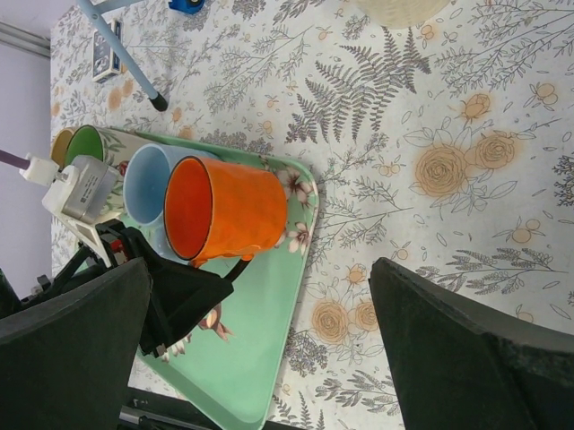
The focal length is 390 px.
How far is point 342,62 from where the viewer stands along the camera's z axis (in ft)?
1.278

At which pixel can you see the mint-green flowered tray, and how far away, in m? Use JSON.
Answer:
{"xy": [271, 357], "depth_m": 0.413}

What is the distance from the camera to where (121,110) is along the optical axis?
2.018ft

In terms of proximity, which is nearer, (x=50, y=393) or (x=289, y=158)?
(x=50, y=393)

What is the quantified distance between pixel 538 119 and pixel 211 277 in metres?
0.284

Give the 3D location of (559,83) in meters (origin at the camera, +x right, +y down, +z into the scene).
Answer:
(0.193, -0.094, 0.288)

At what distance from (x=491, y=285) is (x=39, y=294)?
12.97 inches

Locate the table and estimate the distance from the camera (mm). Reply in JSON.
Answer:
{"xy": [432, 107], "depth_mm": 337}

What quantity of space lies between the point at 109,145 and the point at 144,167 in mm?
48

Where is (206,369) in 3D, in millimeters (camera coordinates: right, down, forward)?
(-99, 190, 467)

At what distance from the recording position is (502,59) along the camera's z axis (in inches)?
12.17

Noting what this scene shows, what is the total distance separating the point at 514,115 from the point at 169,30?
46.6 centimetres

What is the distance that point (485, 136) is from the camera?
1.027 ft

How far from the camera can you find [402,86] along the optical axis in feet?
1.158

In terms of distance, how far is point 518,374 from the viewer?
66 mm

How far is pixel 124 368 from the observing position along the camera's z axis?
0.390 ft

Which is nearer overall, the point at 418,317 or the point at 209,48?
the point at 418,317

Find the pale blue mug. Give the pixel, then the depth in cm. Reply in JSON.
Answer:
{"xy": [146, 184], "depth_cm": 44.8}

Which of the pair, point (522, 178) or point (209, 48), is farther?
point (209, 48)

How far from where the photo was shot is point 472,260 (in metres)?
0.313
